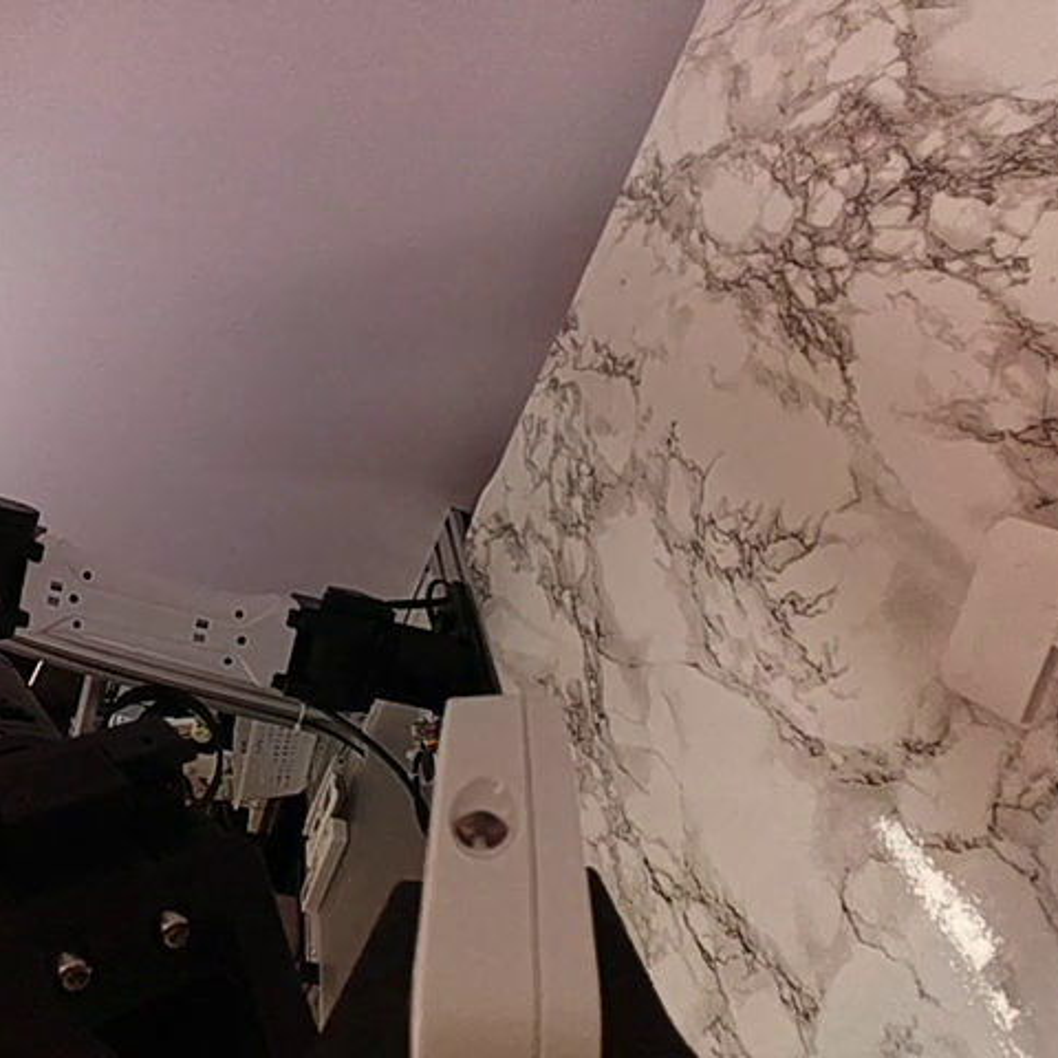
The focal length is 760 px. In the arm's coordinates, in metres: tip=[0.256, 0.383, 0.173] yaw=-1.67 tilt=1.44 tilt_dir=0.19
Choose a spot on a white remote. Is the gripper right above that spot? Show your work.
White remote: at (490, 838)
Where the gripper would land: (1052, 902)
Error right in the image ≈ 0.017 m (measured parallel to the ground, though from here the point appears left of the landing spot)
Error up in the image ≈ 0.003 m
Image right, in the arm's axes = (cos(yaw), sin(yaw)) = (cos(-1.67), sin(-1.67)) = (-0.099, -0.995)
Image up, in the arm's axes = (-sin(yaw), cos(yaw)) = (0.995, -0.099)
Move = error right × image right + error up × image up = 0.017 × (-0.099, -0.995) + 0.003 × (0.995, -0.099) = (0.001, -0.017) m
Goal = tip + move = (0.256, 0.383) + (0.001, -0.017) = (0.257, 0.366) m
Distance to move = √(0.001² + (-0.017)²) = 0.017 m
Lined up (within 0.02 m)? 0.017 < 0.02, so yes
